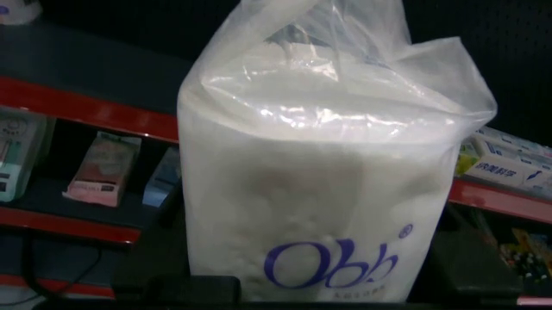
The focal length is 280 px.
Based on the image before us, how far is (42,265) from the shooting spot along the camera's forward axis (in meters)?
0.89

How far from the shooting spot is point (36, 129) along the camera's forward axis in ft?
2.18

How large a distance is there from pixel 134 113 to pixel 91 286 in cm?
81.8

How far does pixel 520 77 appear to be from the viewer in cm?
64.9

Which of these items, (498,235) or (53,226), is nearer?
(53,226)

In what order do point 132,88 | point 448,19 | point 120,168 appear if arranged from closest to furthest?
point 132,88
point 448,19
point 120,168

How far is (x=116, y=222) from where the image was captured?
0.68 m

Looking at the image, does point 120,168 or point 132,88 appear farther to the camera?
point 120,168

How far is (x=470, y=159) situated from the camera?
417 millimetres

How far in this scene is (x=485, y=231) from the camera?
91.2 cm

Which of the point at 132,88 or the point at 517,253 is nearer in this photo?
the point at 132,88

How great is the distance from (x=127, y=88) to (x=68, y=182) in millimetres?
473

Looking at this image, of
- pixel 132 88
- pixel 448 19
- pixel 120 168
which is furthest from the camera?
pixel 120 168

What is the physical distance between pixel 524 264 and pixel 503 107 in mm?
519

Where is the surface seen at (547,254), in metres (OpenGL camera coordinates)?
(0.886, -0.321, -0.901)

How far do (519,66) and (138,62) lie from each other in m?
0.80

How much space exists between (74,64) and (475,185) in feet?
2.09

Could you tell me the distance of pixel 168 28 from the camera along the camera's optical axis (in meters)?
0.52

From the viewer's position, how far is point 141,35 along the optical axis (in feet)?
1.59

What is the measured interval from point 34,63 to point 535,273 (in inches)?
51.14

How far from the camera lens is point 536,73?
64.0 cm

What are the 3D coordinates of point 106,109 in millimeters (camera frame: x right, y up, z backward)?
(-224, 62, -373)

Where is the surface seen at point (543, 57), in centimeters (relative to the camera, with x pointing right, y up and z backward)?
(59.7, 21.9, -61.3)
